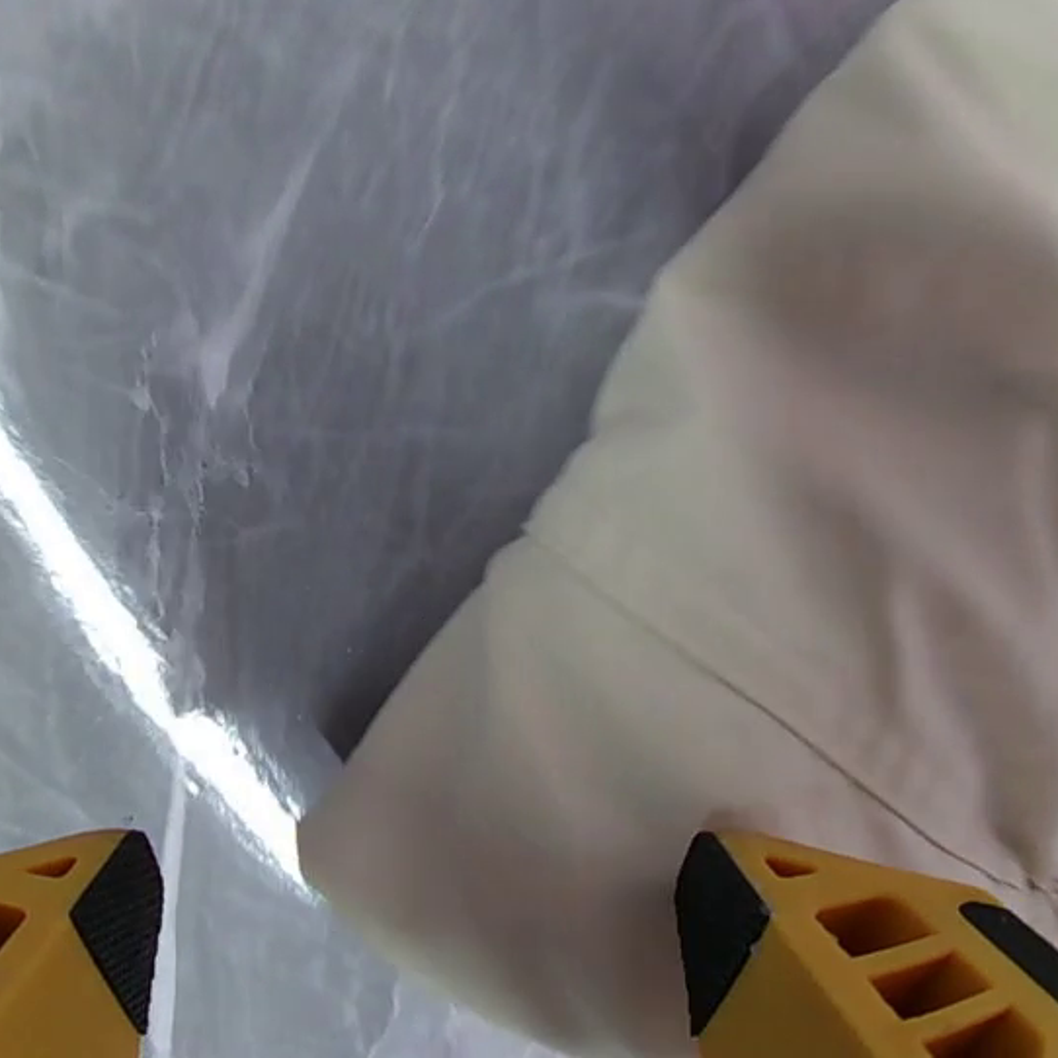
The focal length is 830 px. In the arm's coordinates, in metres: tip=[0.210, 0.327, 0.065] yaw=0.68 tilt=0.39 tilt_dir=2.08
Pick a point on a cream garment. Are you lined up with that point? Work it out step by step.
Cream garment: pixel (842, 586)
Where the gripper would land: (426, 814)
Offset right in the image ≈ 0.057 m
Offset up in the image ≈ 0.031 m
Image right, in the arm's axes = (cos(yaw), sin(yaw)) = (cos(0.68), sin(0.68)) = (0.778, 0.629)
Image up, in the arm's axes = (-sin(yaw), cos(yaw)) = (-0.629, 0.778)
Move = offset right × image right + offset up × image up = 0.057 × (0.778, 0.629) + 0.031 × (-0.629, 0.778) = (0.025, 0.060) m
Goal = tip + move = (0.210, 0.327) + (0.025, 0.060) = (0.235, 0.387) m
Distance to move = √(0.025² + 0.060²) = 0.065 m
Lined up (within 0.02 m)? 0.065 ≥ 0.02, so no
